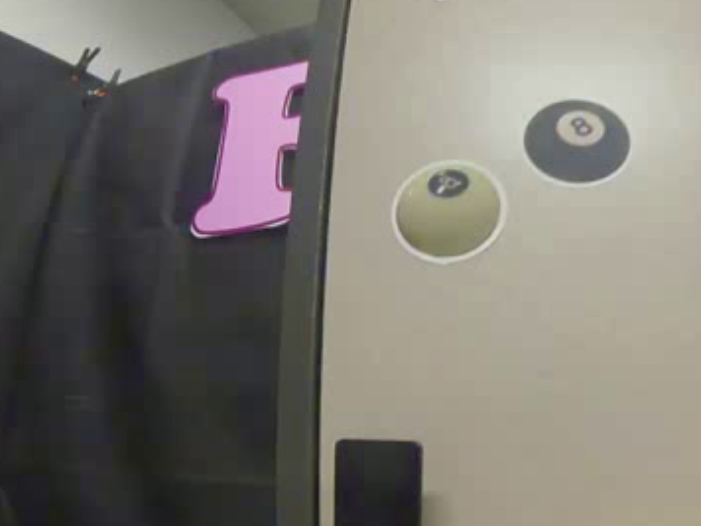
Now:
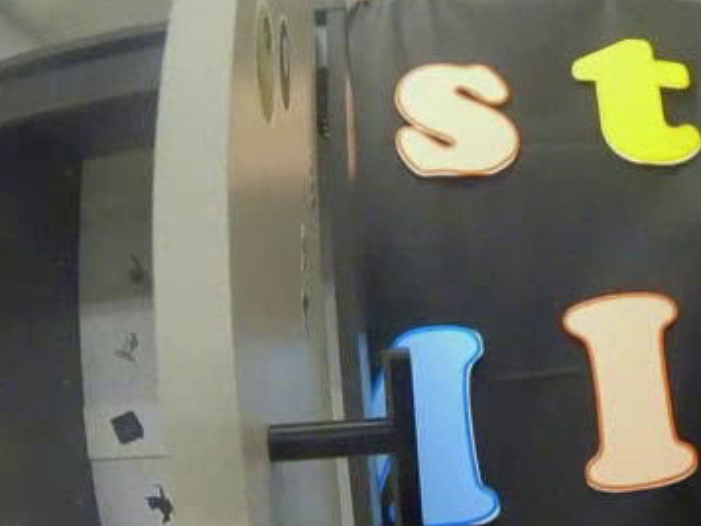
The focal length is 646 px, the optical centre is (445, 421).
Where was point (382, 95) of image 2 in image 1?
out of view
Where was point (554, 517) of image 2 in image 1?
out of view
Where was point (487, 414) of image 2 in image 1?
out of view
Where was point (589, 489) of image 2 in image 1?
out of view
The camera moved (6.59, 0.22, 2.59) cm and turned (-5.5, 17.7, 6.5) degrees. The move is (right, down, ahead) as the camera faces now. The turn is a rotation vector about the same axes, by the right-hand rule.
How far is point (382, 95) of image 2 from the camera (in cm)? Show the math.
In image 1: out of view, so can't triangulate
Depth ~ 113.0 cm
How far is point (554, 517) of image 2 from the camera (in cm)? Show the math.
In image 1: out of view, so can't triangulate
Depth ~ 112.4 cm
